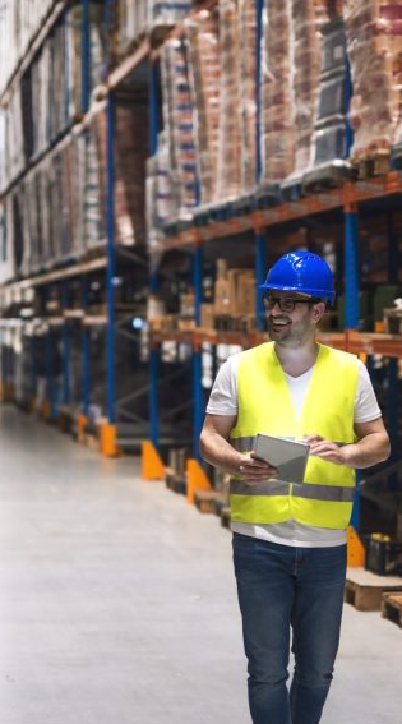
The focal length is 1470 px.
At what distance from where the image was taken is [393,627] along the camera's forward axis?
648 centimetres

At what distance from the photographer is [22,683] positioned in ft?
18.2

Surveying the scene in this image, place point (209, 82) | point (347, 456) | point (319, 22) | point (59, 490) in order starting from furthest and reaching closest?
point (59, 490), point (209, 82), point (319, 22), point (347, 456)

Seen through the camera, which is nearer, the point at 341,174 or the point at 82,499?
the point at 341,174

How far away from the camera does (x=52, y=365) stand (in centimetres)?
2166

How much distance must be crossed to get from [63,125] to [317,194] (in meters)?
10.3

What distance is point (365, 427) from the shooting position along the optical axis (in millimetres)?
3926

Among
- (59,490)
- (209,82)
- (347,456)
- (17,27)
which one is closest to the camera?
(347,456)

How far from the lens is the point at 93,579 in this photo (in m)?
7.86

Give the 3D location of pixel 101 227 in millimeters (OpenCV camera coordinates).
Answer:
(-1025, -1379, 15168)

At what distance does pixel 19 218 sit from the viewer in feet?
79.5

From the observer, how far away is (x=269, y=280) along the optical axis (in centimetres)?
391

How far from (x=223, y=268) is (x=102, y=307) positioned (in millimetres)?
5121

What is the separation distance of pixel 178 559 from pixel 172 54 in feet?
14.3

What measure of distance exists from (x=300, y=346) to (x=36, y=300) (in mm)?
18809

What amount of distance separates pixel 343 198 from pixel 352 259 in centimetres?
31

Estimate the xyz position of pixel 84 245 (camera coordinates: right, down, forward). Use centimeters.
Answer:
(-123, -123, 1559)

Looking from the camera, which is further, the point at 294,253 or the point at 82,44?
the point at 82,44

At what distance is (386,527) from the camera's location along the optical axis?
867 centimetres

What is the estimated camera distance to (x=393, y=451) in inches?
361

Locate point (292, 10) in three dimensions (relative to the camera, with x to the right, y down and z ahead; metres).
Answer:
(0.50, -1.92, 8.10)

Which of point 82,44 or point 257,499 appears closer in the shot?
point 257,499

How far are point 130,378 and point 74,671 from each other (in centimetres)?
1043
